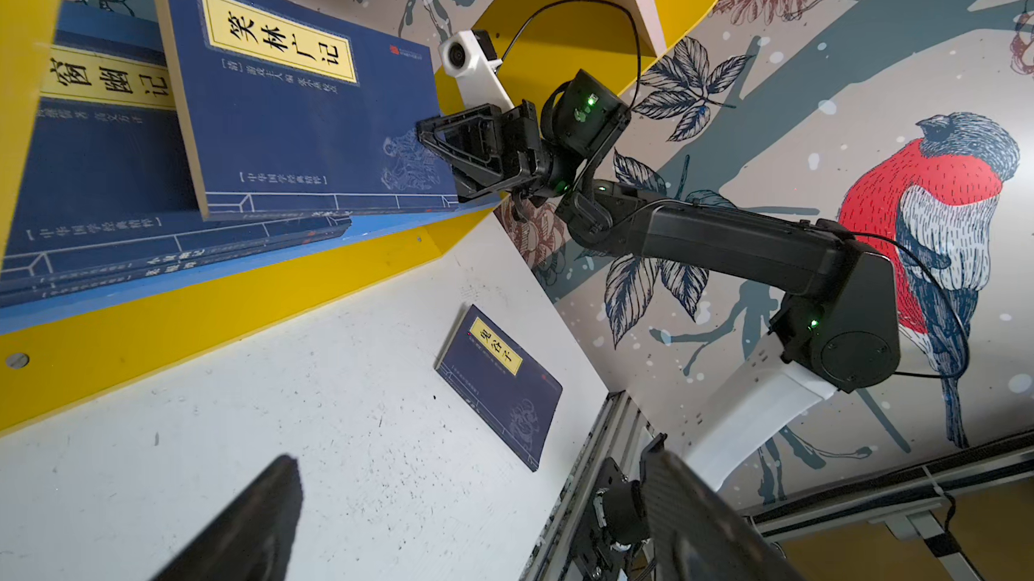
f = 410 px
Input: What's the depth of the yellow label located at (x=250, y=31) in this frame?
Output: It's about 22.5 cm away.
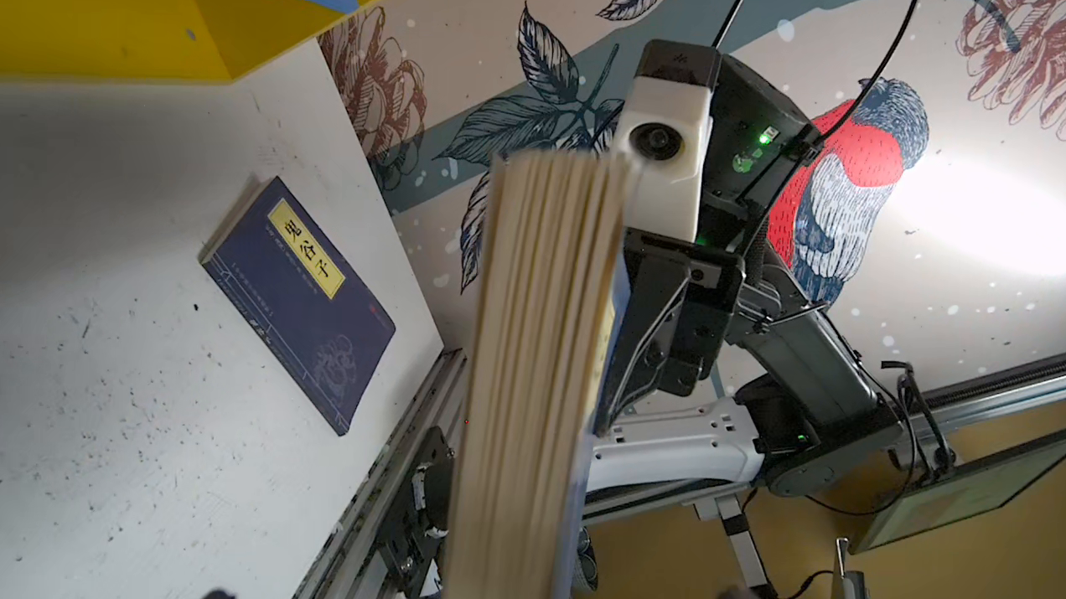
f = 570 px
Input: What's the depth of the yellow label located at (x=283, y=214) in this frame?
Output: It's about 50.0 cm away.
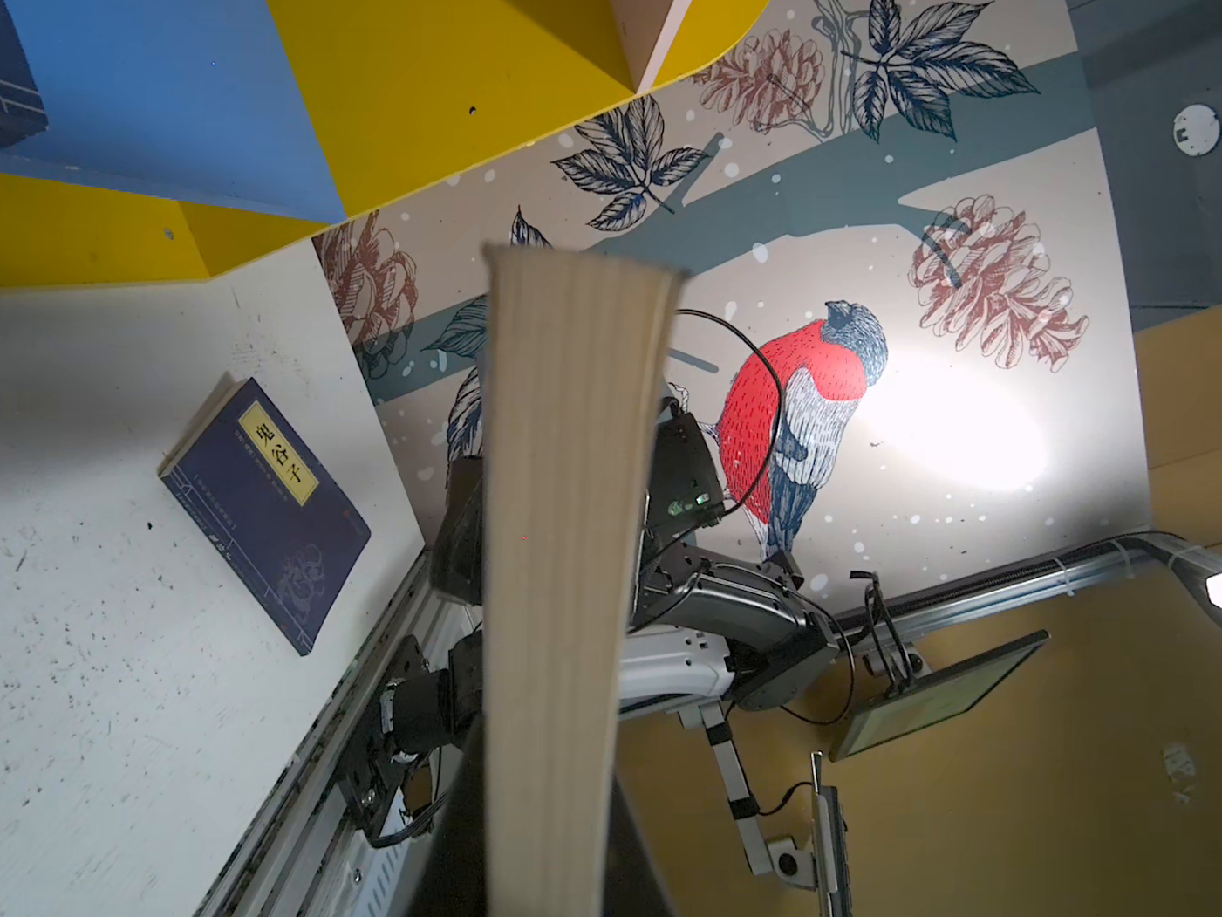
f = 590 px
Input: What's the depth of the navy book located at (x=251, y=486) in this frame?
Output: It's about 47.4 cm away.
